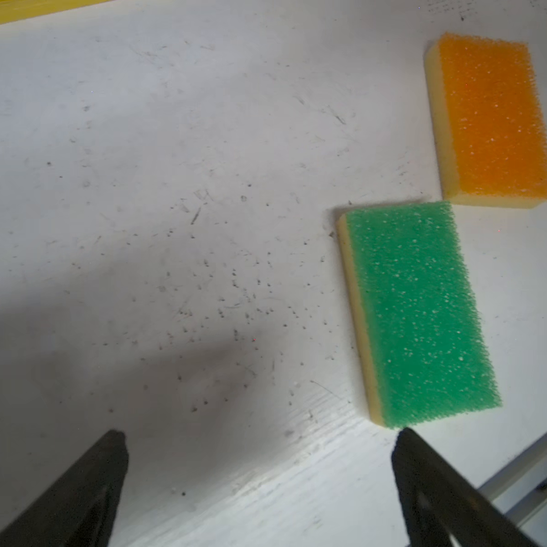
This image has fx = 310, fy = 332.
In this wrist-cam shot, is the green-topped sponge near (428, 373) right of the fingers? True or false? True
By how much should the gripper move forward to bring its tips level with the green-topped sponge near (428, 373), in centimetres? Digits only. 6
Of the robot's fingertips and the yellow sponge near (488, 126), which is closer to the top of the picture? The yellow sponge near (488, 126)
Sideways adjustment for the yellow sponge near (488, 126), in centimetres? right: 16
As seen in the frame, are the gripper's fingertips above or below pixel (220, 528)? Above
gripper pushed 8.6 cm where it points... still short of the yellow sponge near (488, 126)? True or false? True
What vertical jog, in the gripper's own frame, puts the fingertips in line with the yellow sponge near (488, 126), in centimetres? up: 7
